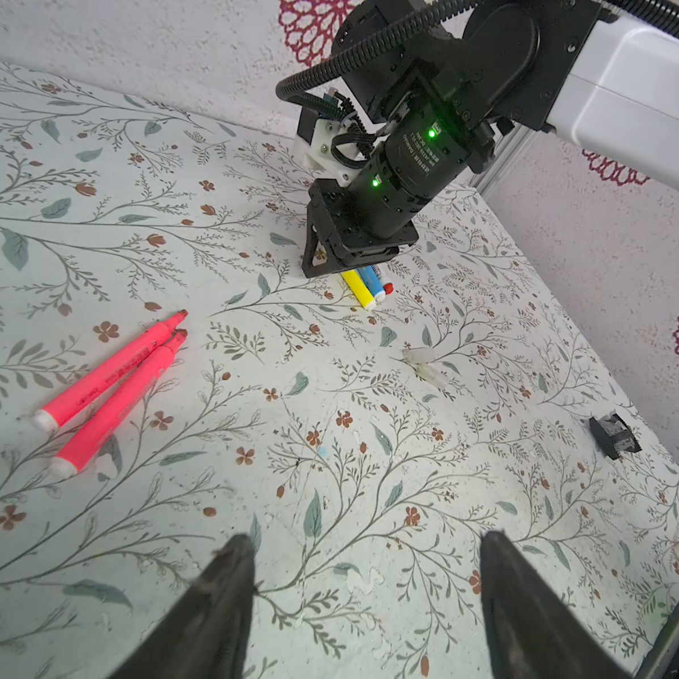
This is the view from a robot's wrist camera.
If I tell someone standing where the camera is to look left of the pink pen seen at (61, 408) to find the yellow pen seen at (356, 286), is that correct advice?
No

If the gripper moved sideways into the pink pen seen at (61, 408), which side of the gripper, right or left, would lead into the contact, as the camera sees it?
Left

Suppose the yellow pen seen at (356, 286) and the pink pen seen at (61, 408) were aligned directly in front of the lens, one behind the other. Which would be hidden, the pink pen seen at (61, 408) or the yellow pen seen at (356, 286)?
The yellow pen

